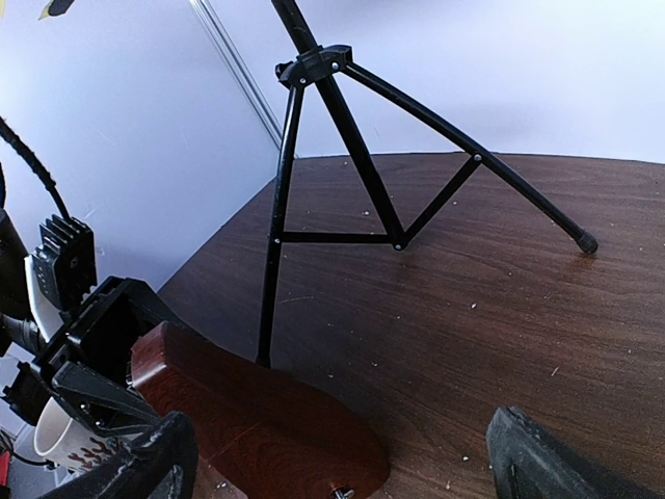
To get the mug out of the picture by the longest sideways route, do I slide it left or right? Right
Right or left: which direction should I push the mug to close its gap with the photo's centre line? Right
